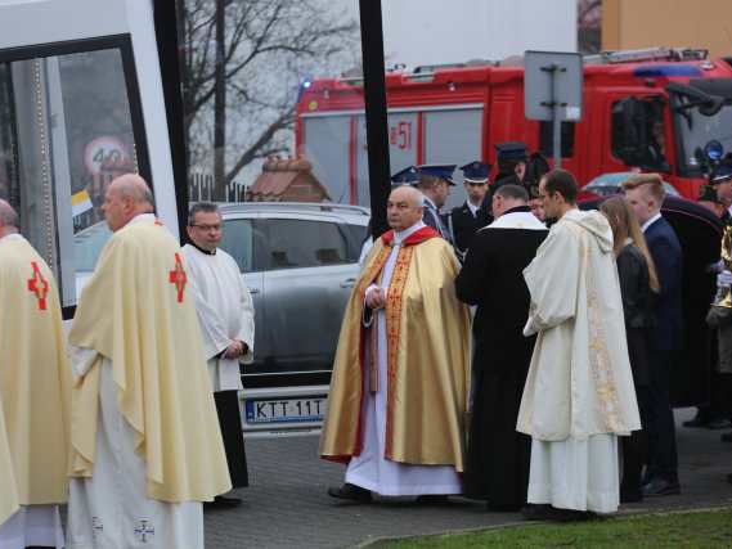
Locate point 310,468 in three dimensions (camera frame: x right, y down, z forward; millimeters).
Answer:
(-379, 1332, 11832)

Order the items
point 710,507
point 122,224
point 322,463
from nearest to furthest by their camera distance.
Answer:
1. point 122,224
2. point 710,507
3. point 322,463

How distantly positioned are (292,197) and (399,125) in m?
11.3

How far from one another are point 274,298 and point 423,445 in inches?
81.9

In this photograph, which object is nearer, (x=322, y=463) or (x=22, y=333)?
(x=22, y=333)

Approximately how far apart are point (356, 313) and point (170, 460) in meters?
2.43

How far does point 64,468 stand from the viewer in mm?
8771

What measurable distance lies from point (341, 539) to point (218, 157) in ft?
9.29

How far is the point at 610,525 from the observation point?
9.39m

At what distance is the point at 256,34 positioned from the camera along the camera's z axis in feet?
35.6

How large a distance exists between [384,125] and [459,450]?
206 cm

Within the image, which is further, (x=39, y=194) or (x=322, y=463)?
(x=322, y=463)

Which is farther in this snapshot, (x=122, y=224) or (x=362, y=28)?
(x=362, y=28)

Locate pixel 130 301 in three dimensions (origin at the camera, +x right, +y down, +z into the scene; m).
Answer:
(-1.11, 0.13, 8.17)

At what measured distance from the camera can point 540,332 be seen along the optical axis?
9484 mm

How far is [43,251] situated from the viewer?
986 centimetres

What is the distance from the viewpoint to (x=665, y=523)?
9.39 m

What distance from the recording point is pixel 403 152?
874 inches

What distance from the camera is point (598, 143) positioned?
21.4 meters

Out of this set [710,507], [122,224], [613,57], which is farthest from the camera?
[613,57]

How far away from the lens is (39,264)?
8.70m

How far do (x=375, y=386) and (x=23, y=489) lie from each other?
2.48 meters

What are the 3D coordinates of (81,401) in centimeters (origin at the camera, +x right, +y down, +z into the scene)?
(-136, 61, 824)
